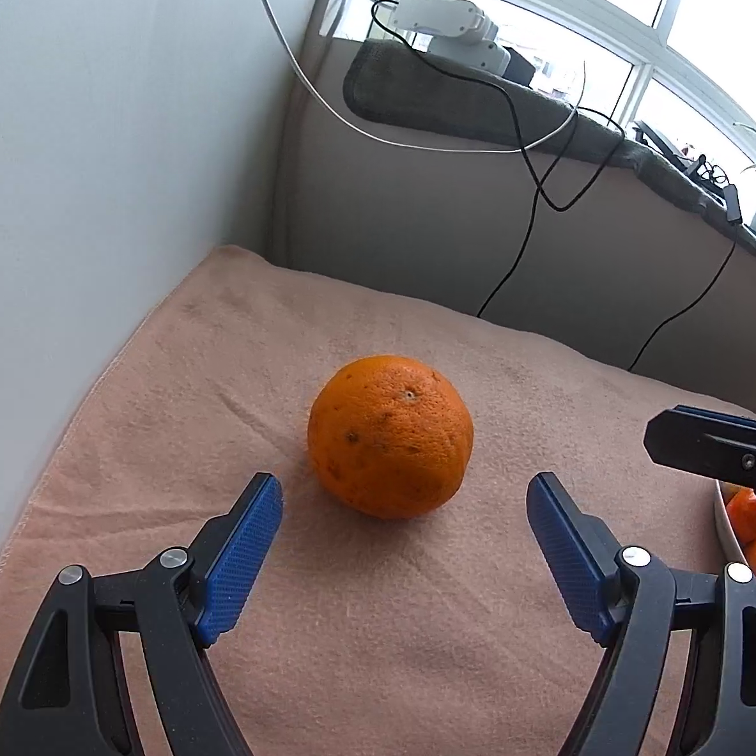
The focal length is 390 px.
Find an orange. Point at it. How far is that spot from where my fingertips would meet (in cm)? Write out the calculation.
Where the fingertips would meet: at (404, 475), depth: about 13.1 cm
Orange: at (389, 432), depth: about 14.6 cm
Forward = object depth - fingertip depth = 14.6 - 13.1 = 1.5 cm
Right of the fingertips: about -0.6 cm
Down from the fingertips: about -1.3 cm
Distance = sqrt(forward^2 + right^2 + down^2) = sqrt(1.5^2 + (-0.6)^2 + (-1.3)^2) = 2.1 cm
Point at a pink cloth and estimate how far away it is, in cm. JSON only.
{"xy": [421, 648], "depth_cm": 12.8}
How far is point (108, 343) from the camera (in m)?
0.163
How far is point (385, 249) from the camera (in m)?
0.416
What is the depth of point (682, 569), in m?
0.184
